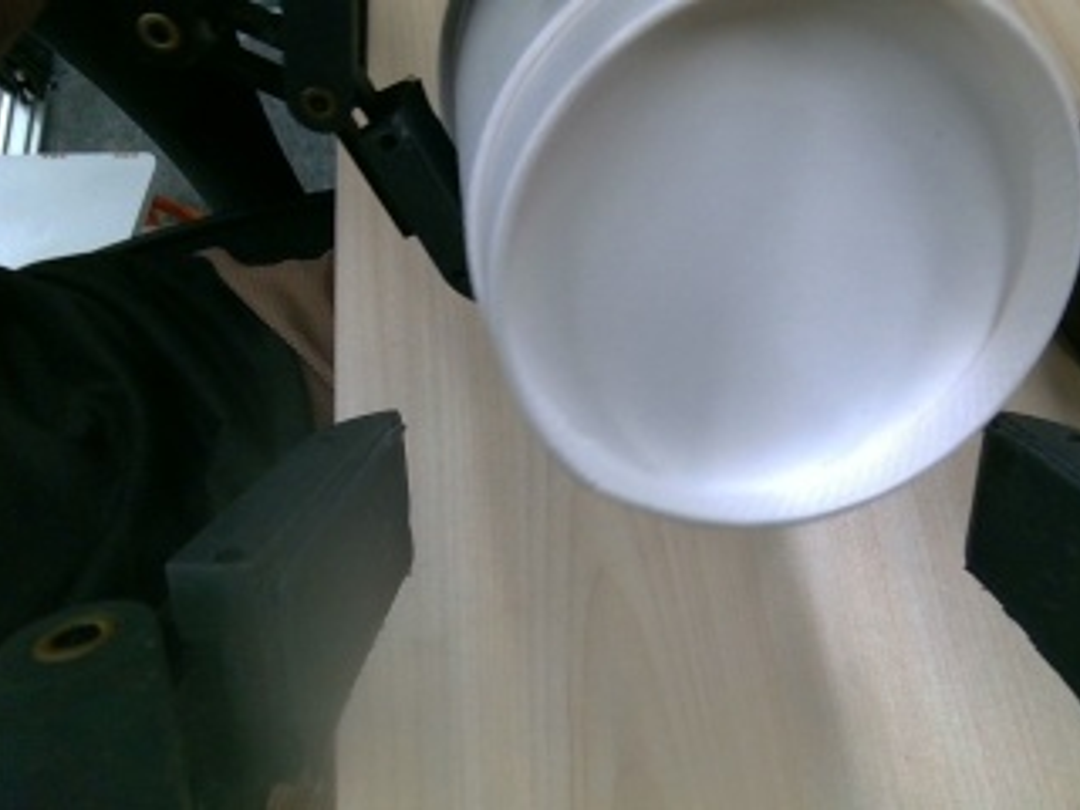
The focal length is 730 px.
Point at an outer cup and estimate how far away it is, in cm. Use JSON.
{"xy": [774, 177], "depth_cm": 7.1}
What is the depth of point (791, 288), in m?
0.077
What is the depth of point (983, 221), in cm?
7.4
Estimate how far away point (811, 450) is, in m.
0.085
